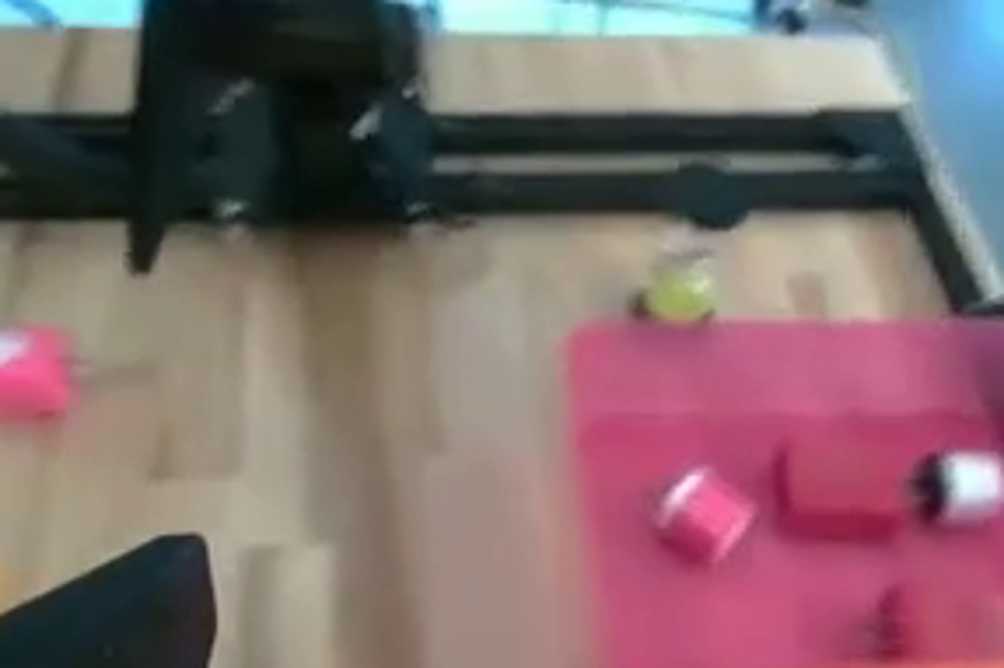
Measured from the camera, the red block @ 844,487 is 55.7 cm away.
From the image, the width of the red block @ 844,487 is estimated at 6.4 cm.
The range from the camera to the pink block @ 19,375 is 54.8 cm.
